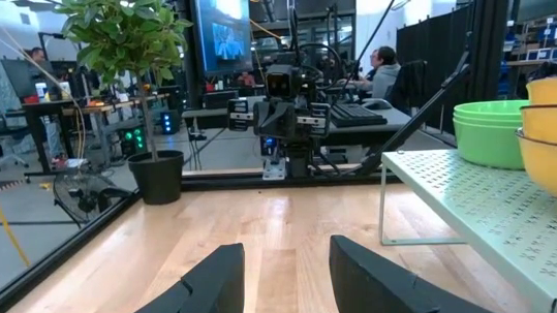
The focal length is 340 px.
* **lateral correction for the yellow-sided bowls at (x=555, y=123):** Right.
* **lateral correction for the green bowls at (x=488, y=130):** Right.
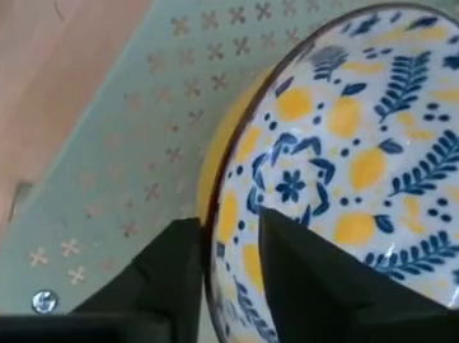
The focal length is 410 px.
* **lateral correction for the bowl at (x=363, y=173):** Right.
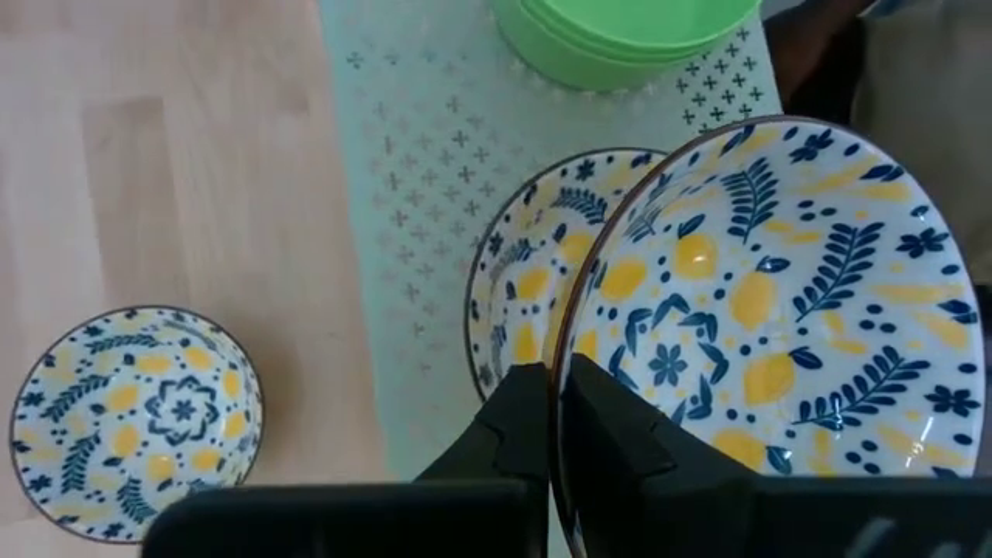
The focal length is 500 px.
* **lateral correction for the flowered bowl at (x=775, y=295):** Right.
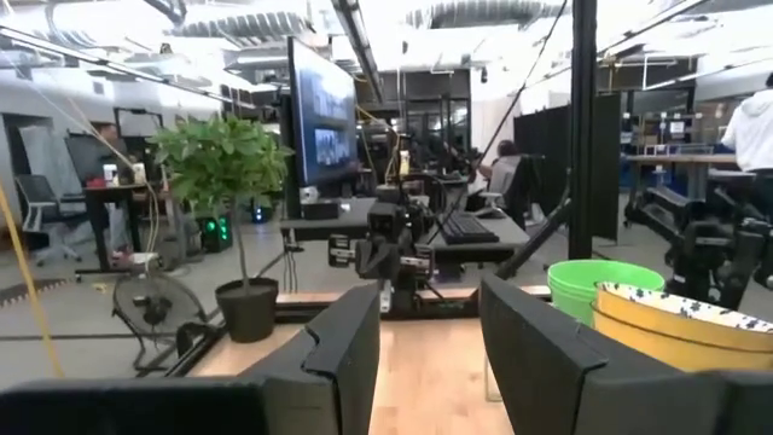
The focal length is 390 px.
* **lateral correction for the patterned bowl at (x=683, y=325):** Right.
